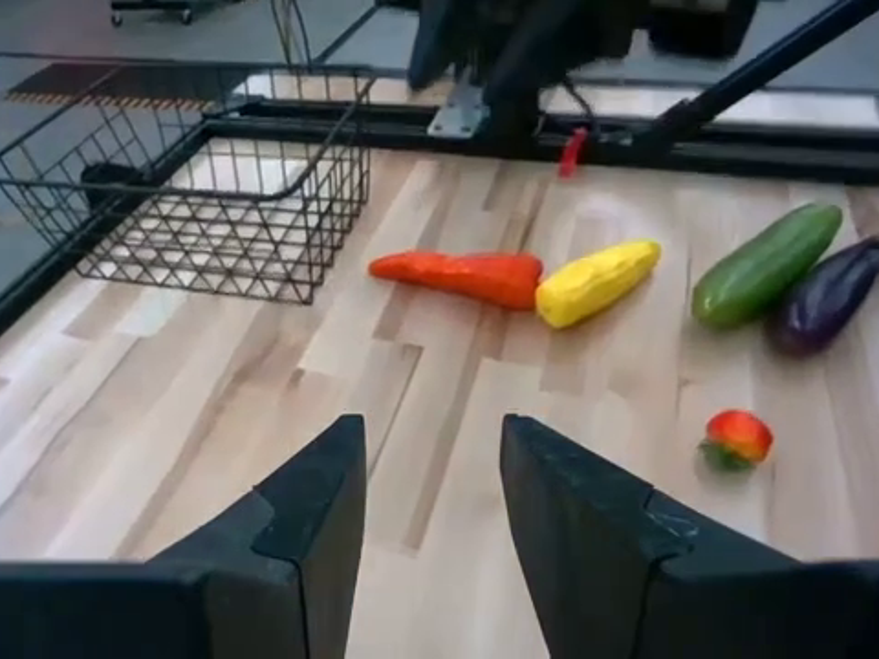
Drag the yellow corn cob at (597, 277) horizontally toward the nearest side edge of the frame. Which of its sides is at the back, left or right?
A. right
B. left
B.
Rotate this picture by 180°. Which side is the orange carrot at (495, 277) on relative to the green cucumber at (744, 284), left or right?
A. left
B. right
B.
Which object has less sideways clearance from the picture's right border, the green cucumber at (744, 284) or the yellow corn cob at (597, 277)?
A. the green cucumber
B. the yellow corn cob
A.
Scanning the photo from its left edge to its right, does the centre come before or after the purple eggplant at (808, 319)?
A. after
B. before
B.
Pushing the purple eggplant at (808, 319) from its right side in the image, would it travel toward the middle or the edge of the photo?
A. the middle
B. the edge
A.
